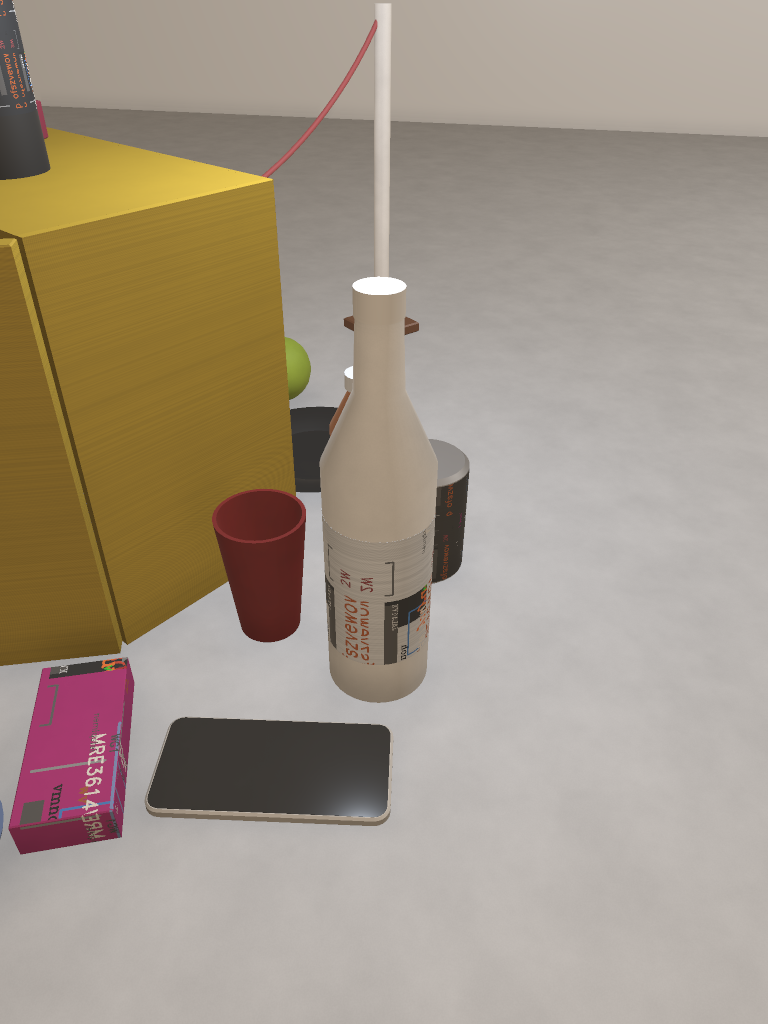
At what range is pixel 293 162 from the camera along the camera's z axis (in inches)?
82.43

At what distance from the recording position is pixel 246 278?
569 millimetres

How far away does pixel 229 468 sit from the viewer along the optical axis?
0.632m

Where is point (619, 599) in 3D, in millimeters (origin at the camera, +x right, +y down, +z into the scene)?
(203, 76, 670)

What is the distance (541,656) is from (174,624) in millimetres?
300

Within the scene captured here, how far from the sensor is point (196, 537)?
0.634m

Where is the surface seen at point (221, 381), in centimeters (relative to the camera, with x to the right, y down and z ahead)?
(-12.3, -9.9, 58.9)

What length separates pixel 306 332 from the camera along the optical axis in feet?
3.750

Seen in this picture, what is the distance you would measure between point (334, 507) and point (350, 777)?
18.0cm

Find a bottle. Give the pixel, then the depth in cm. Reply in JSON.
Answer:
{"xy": [378, 512], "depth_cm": 47.4}

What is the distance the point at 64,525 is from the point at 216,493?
13.1 centimetres

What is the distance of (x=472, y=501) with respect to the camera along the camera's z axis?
0.789 meters

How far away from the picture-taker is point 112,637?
599 millimetres

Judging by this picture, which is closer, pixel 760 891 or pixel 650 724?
pixel 760 891

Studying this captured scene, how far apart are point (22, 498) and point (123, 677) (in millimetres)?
144

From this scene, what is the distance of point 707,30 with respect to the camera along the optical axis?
2321mm

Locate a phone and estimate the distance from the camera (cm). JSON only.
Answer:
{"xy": [273, 771], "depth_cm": 51.6}

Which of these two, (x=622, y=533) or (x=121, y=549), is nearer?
(x=121, y=549)

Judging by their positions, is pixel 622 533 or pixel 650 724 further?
pixel 622 533
